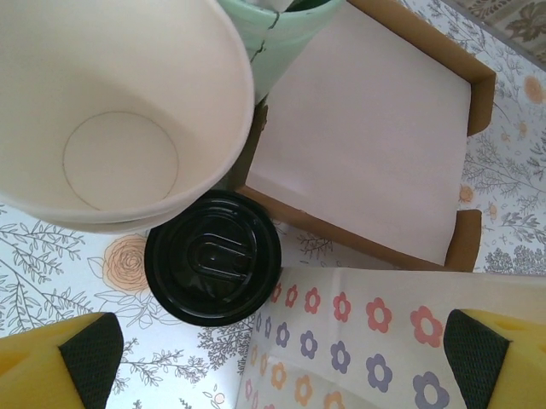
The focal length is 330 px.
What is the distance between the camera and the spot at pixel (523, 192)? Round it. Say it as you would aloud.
Sixteen inches.

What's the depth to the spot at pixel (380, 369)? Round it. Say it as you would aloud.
Five inches.

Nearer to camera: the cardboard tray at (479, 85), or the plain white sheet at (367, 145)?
The plain white sheet.

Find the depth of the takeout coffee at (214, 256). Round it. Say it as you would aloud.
Nine inches.

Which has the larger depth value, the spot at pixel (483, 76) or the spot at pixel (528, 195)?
The spot at pixel (528, 195).

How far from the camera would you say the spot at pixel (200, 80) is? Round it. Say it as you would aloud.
Six inches.

